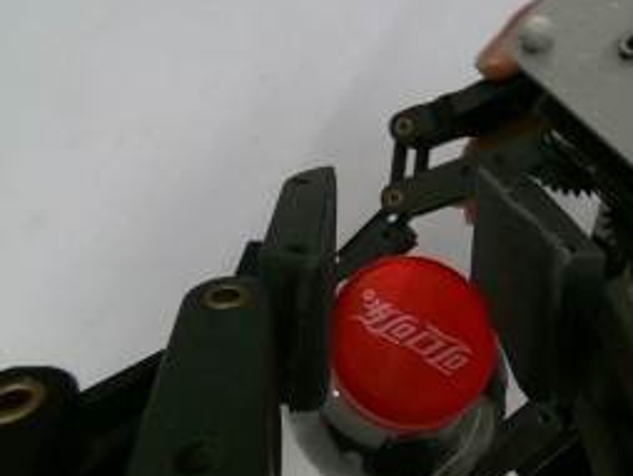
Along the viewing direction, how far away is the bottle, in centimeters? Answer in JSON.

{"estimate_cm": 9.3}

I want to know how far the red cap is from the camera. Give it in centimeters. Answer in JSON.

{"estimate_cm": 9.1}

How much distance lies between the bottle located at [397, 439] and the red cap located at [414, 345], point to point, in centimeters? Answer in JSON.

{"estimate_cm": 1.7}

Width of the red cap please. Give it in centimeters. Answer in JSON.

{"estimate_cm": 2.7}

